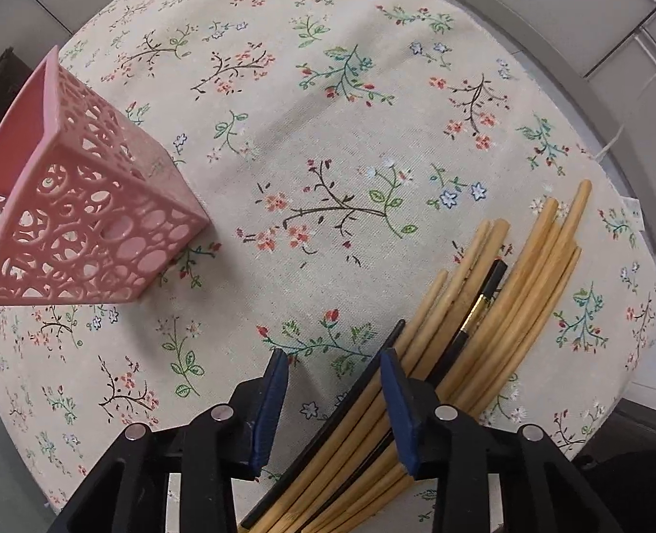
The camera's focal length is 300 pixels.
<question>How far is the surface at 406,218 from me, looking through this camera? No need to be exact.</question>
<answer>14 centimetres.</answer>
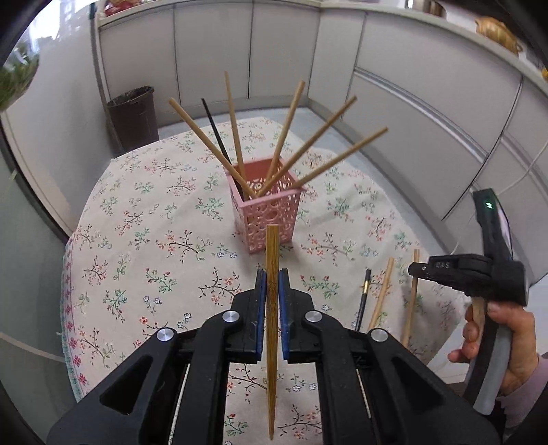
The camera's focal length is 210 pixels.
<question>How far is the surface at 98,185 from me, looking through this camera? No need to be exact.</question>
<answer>37 centimetres.</answer>
